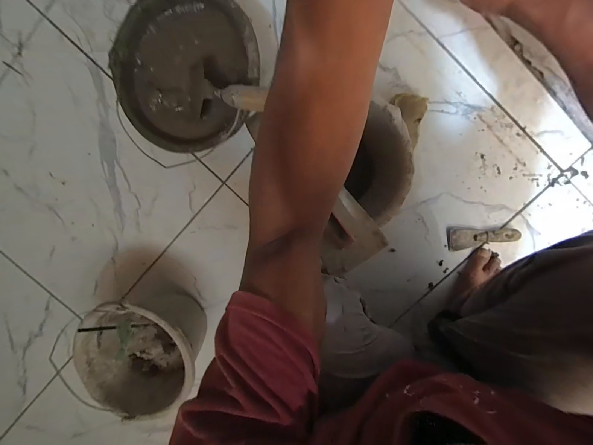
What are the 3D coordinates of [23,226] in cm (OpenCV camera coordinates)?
(-61.6, 0.9, 61.2)

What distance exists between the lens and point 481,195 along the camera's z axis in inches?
22.58

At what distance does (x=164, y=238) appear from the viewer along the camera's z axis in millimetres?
666

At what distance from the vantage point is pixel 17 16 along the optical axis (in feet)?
1.864

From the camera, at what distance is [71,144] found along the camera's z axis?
24.13 inches

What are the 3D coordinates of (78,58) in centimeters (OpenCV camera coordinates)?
(-46.5, -35.0, 57.6)

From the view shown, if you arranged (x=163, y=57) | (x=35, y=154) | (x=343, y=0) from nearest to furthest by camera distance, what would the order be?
(x=343, y=0) → (x=163, y=57) → (x=35, y=154)

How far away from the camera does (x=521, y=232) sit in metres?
0.584

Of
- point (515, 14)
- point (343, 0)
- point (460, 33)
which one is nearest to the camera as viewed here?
point (343, 0)

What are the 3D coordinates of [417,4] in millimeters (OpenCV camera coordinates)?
(237, -426, 530)

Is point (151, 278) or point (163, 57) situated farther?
point (151, 278)

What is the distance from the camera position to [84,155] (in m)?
0.626

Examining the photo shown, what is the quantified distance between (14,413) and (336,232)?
3.247 feet

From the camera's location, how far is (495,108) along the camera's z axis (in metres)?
0.549

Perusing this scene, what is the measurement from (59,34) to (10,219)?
41.5 centimetres

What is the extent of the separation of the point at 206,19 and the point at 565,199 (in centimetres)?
77.2

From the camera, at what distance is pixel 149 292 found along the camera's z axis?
0.661 m

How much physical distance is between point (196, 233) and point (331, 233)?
14.65 inches

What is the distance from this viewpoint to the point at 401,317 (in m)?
0.615

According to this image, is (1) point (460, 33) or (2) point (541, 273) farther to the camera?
(1) point (460, 33)

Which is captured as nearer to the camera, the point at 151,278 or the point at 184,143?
the point at 184,143

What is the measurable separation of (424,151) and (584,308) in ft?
1.257

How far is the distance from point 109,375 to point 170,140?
49.6cm
